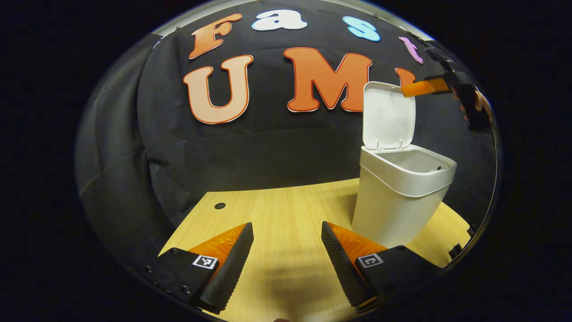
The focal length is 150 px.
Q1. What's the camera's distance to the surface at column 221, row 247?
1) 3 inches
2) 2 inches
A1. 1

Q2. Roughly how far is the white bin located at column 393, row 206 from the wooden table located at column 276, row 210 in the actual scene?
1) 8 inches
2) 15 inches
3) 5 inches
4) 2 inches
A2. 2

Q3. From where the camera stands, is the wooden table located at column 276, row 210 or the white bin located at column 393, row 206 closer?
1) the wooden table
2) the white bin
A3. 2

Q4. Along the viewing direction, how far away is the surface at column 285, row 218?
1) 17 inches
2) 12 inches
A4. 1

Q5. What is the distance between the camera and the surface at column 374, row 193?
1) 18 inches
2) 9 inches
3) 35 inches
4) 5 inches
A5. 2

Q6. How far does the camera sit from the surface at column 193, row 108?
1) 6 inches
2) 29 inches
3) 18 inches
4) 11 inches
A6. 3

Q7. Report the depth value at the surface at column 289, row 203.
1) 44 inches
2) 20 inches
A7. 2

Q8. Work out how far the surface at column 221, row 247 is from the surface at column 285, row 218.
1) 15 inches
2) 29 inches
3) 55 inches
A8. 1

